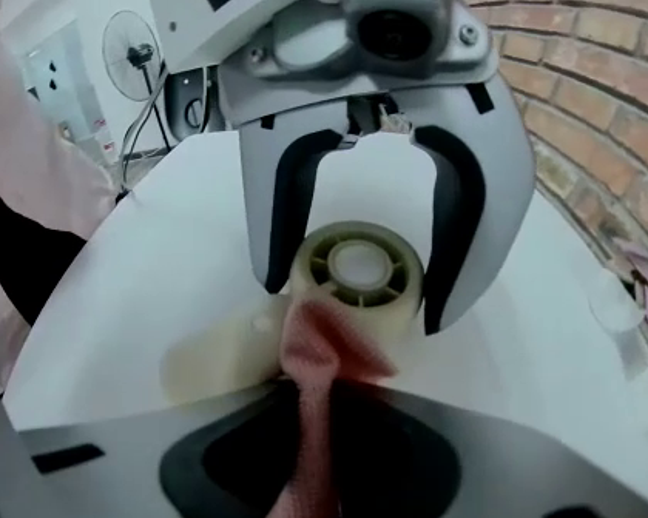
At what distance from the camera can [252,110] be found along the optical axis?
0.331ft

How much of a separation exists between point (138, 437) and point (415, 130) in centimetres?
20.5

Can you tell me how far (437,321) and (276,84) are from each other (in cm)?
14.4

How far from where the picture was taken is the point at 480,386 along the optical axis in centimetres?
11.5

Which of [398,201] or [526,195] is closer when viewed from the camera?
[526,195]

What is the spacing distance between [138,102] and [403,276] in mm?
2640

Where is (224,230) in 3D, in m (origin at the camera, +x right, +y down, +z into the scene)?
(-0.089, -0.026, 0.197)

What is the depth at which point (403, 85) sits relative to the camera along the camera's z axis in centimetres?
8.0

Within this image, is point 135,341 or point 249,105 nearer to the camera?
point 249,105

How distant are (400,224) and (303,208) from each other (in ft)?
0.380

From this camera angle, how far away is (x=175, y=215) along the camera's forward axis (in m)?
0.211

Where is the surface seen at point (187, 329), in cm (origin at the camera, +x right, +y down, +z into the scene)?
(-8.8, 4.5, 13.3)

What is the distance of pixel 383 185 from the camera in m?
0.260

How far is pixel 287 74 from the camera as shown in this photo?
8.4 centimetres

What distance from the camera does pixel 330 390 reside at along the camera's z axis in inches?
3.01

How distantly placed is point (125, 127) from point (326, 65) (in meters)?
2.759

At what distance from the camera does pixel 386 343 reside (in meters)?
0.105

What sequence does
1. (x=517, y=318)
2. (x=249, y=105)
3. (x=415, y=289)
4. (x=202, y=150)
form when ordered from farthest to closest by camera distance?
(x=202, y=150) > (x=517, y=318) > (x=415, y=289) > (x=249, y=105)

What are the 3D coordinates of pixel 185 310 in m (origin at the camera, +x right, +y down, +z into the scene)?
(-0.094, 0.035, 0.142)

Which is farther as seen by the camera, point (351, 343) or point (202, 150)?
point (202, 150)

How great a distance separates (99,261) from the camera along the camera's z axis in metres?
0.166

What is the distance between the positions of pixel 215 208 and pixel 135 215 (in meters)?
0.099

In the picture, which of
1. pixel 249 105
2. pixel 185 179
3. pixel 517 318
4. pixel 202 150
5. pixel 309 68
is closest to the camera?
pixel 309 68
